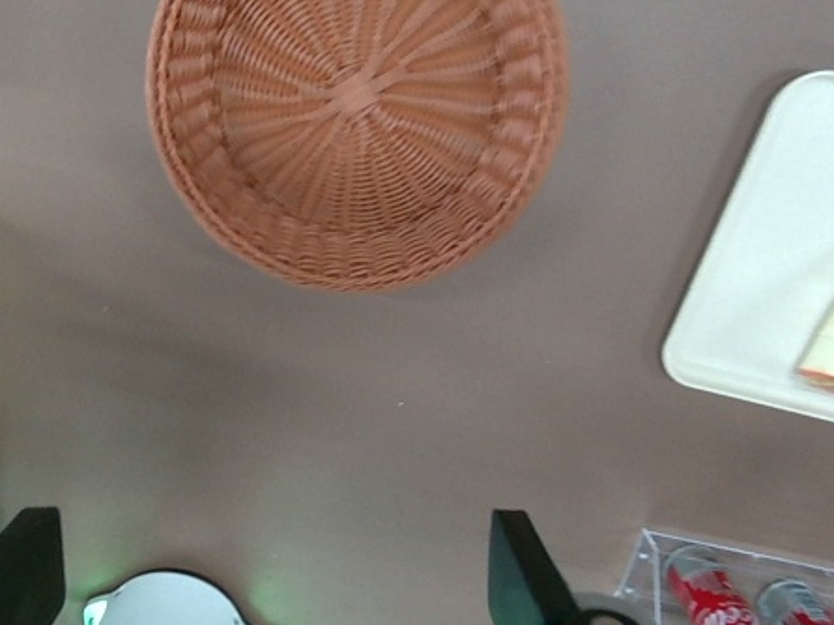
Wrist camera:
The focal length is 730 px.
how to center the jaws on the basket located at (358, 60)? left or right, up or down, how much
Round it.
Right by 3 centimeters, then up by 16 centimeters.
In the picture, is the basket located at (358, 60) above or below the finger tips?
Above.
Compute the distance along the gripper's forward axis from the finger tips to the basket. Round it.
41 centimeters.
